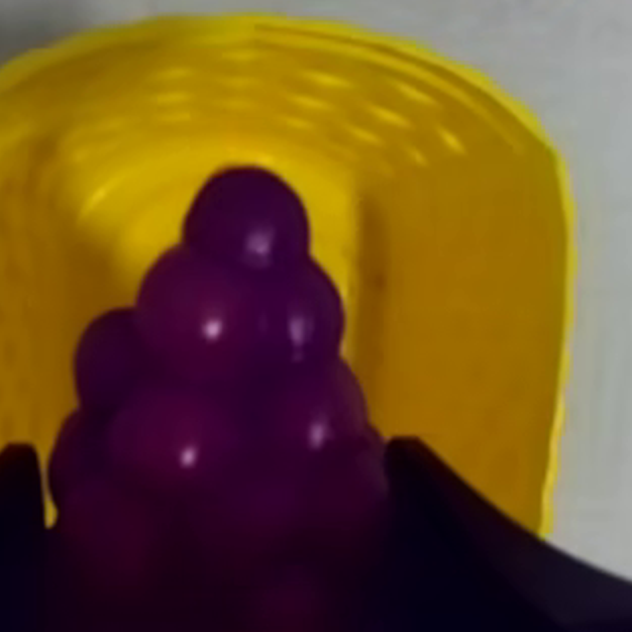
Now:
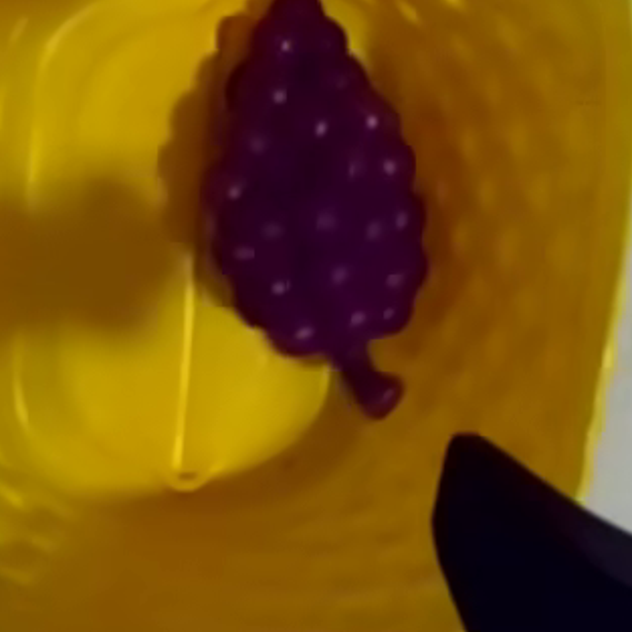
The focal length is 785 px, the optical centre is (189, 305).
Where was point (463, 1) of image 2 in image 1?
[427, 160]
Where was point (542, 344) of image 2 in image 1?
[501, 453]
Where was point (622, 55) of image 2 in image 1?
[553, 208]
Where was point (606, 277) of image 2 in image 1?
[546, 397]
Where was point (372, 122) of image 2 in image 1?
moved
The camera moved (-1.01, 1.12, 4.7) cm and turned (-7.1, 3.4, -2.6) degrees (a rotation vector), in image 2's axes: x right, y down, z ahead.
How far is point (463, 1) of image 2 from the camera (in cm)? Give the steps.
Match in image 1: (427, 160)
Lens distortion: too large to triangulate
Depth ≈ 20.9 cm
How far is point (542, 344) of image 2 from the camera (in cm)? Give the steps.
Match in image 1: (501, 453)
Lens distortion: too large to triangulate
Depth ≈ 19.0 cm
